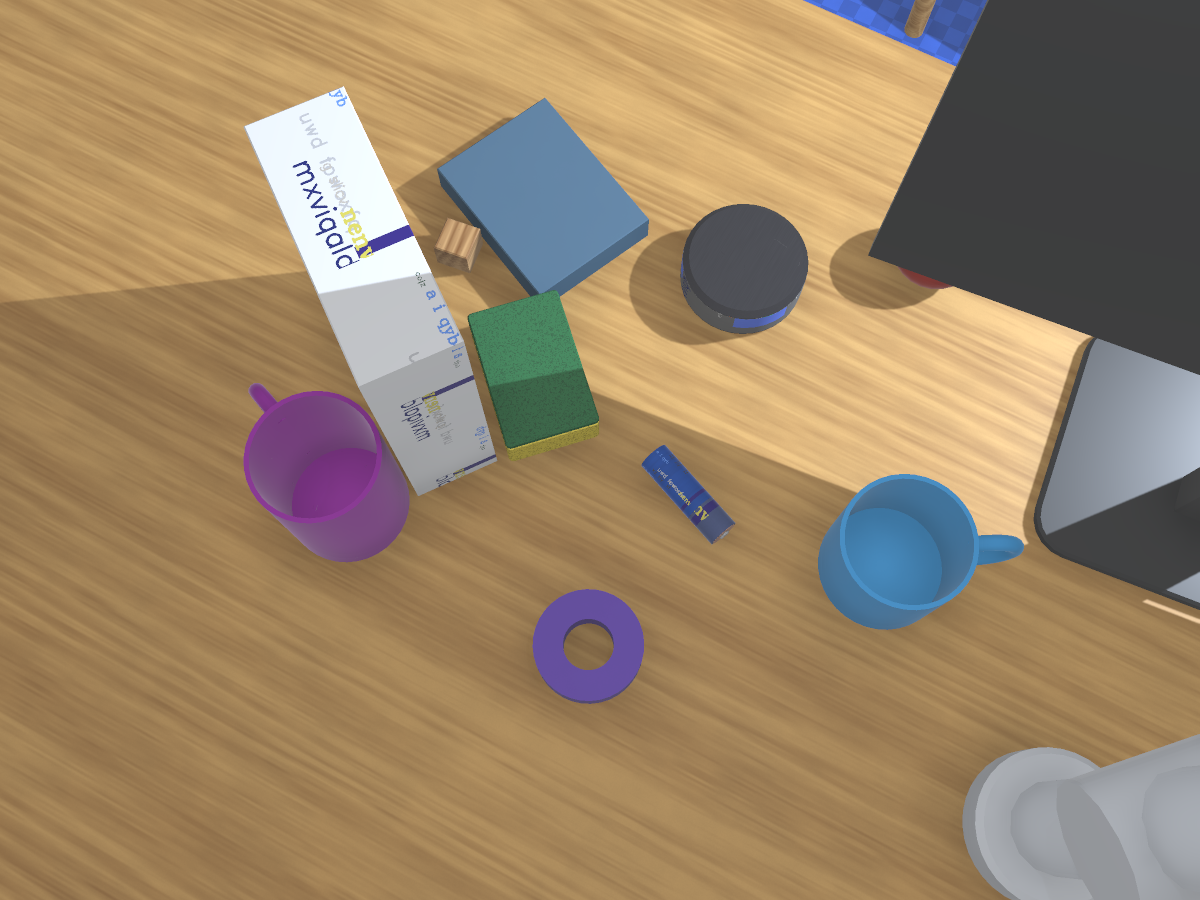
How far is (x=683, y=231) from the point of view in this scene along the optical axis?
88.1cm

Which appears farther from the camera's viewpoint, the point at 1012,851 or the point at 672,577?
the point at 672,577

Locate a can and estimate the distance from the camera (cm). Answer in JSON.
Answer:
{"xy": [743, 268], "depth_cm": 83.5}

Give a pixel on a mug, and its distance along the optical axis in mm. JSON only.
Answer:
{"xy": [904, 551], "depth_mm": 811}

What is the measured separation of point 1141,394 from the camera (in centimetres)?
83.6

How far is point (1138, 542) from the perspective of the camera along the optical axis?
0.807 metres

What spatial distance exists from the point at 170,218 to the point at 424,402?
0.325m

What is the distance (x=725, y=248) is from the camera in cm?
83.9

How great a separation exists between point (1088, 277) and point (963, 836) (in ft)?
1.142

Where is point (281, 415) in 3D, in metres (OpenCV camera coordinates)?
(-0.189, -0.020, 0.739)

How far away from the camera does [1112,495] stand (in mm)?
816

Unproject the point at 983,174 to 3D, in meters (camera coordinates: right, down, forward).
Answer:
(0.185, -0.133, 0.602)

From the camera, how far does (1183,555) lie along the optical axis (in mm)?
804

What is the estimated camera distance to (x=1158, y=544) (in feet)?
2.645

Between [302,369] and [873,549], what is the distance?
1.319 ft

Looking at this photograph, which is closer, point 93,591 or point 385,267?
point 385,267

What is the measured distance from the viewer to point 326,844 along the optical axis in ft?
2.500

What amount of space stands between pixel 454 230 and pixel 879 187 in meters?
0.305

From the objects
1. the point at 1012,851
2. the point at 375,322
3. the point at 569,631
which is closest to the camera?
the point at 375,322
